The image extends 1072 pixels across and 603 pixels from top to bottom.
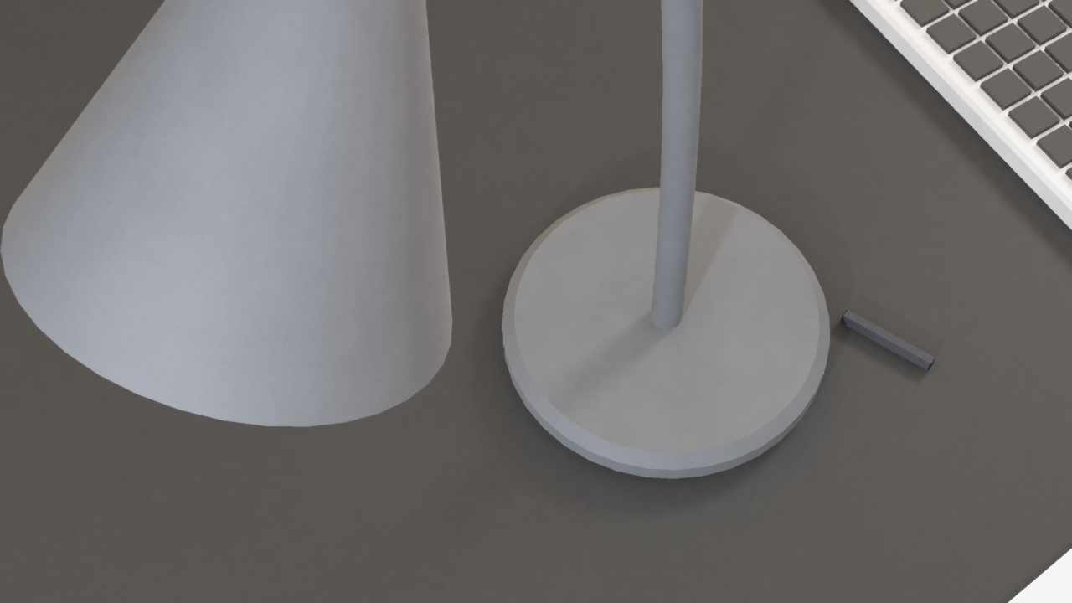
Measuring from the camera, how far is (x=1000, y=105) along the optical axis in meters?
0.801

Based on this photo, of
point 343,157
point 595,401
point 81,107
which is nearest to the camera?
point 343,157

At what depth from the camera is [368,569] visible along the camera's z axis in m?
0.704

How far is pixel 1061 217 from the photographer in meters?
0.784

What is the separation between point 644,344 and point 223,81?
1.283ft

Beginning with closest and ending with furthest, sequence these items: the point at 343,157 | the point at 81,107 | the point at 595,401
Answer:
the point at 343,157 → the point at 595,401 → the point at 81,107

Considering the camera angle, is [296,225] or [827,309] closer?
[296,225]

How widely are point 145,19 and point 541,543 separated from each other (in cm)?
32.7

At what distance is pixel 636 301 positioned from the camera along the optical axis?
0.745 m

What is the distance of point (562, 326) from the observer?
740mm

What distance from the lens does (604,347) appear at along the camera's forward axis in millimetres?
734

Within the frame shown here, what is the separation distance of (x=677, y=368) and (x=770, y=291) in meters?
0.054

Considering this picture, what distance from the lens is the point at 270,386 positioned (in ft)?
1.248

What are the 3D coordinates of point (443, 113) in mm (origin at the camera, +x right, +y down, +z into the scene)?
(-42, -86, 819)

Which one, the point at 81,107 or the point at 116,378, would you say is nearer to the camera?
the point at 116,378

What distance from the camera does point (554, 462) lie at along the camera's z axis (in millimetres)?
727

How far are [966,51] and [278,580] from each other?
1.272ft

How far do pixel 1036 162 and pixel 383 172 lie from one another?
1.575 ft

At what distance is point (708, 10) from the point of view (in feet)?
2.788

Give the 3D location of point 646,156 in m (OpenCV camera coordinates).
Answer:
(0.050, -0.065, 0.806)

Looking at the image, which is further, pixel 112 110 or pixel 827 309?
pixel 827 309

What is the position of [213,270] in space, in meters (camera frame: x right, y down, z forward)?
(-0.067, -0.007, 0.371)

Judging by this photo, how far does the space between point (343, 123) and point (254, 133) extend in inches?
0.72
